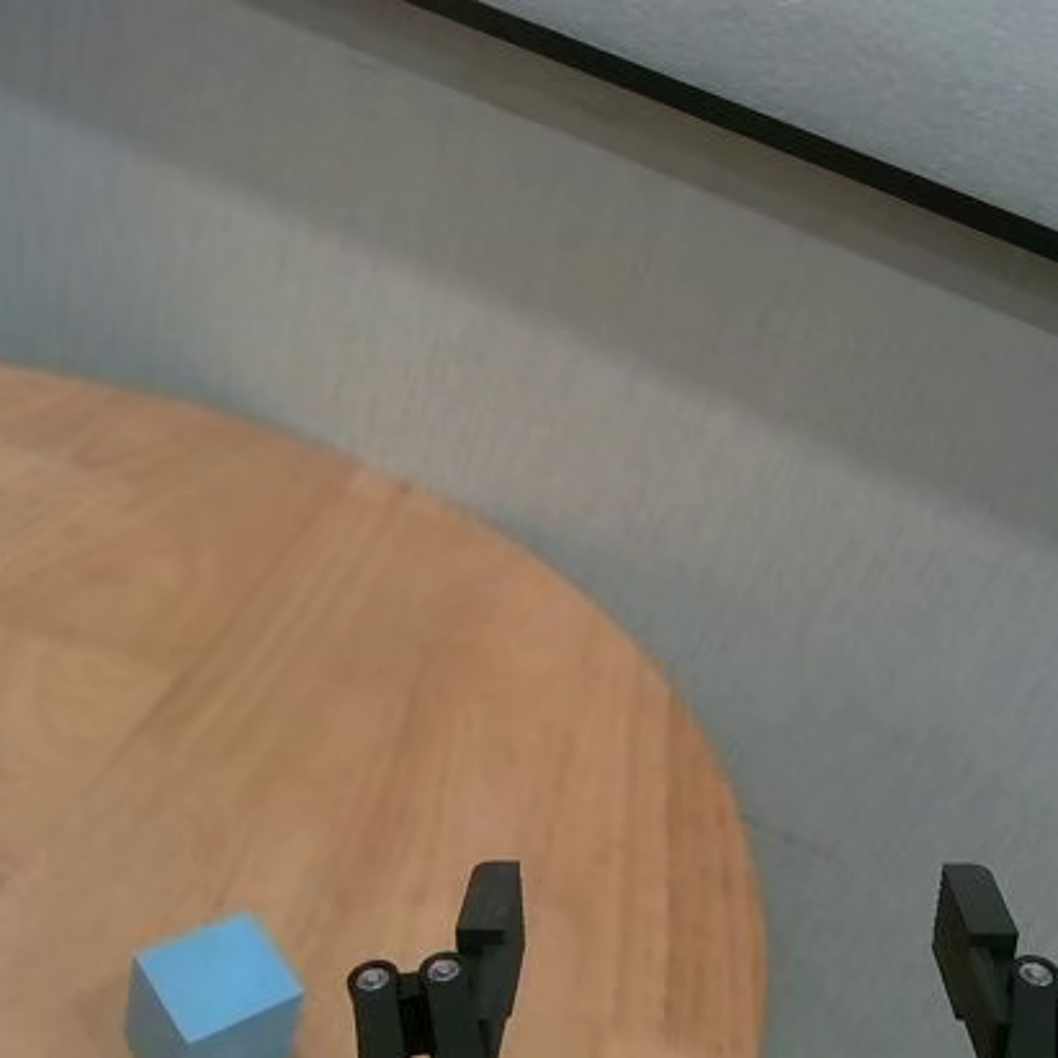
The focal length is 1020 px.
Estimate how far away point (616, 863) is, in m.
0.375
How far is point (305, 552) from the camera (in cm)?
49.0
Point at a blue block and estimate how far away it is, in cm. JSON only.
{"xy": [214, 997], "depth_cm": 24.3}
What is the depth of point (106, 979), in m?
0.270
